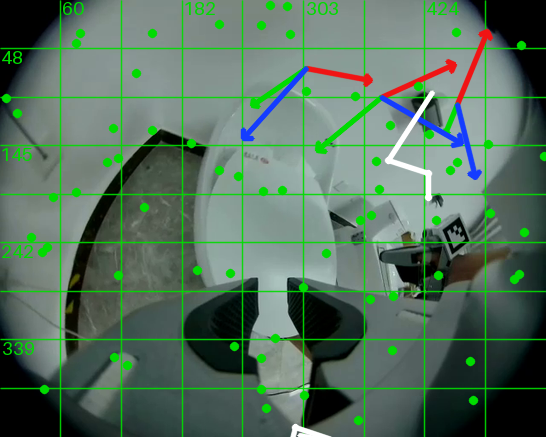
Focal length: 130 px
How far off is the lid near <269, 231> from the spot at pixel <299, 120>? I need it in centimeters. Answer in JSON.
{"result_cm": 32.4}
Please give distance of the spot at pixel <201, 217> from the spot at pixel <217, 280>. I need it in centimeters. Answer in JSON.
{"result_cm": 11.1}
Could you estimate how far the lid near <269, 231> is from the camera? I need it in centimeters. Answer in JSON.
{"result_cm": 26.7}
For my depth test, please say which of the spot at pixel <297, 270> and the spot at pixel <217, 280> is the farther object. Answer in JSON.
{"result": "spot at pixel <297, 270>"}
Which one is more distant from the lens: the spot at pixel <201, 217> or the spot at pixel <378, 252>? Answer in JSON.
{"result": "spot at pixel <378, 252>"}
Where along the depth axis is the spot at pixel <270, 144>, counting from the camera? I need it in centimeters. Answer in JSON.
{"result_cm": 35.8}
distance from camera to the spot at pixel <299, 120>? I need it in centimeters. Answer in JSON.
{"result_cm": 31.5}
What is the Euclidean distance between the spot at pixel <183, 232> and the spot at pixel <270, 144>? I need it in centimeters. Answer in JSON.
{"result_cm": 54.8}
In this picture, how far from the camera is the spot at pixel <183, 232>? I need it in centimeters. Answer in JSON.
{"result_cm": 54.5}
